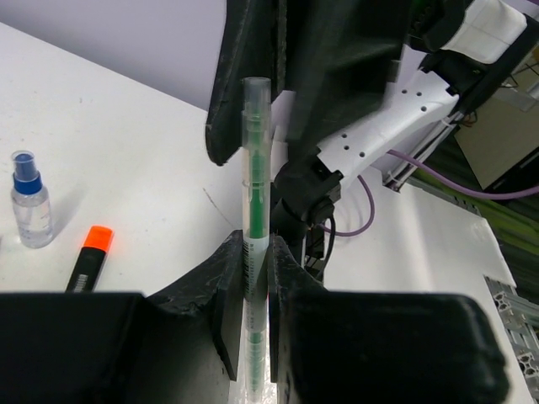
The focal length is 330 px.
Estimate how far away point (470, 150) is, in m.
3.236
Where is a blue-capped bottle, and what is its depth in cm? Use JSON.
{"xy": [30, 201], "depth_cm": 32.2}
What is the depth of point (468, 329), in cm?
3.2
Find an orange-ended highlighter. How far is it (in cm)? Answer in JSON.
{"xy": [90, 260], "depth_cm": 37.5}
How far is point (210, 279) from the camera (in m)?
0.091
